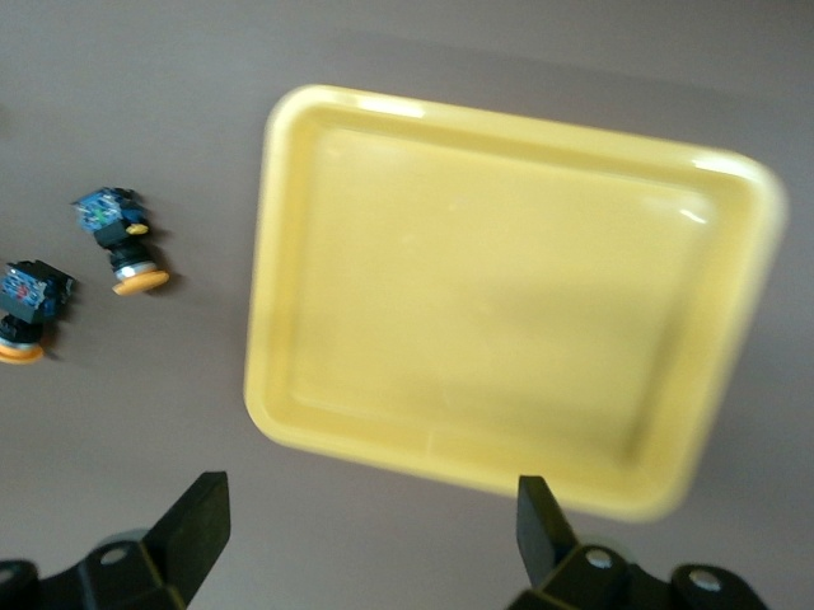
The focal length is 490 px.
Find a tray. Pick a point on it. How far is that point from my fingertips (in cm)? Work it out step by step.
Where the fingertips would meet: at (377, 486), depth ≈ 16.4 cm
Tray: at (509, 305), depth ≈ 36.8 cm
Forward = object depth - fingertip depth = 36.8 - 16.4 = 20.4 cm
Right of the fingertips ≈ 8.5 cm
Down from the fingertips ≈ -6.1 cm
Distance = √(forward² + right² + down²) = √(20.4² + 8.5² + (-6.1)²) = 22.9 cm
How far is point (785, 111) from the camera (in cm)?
31.8
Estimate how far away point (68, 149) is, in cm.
38.1
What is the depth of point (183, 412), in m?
0.419
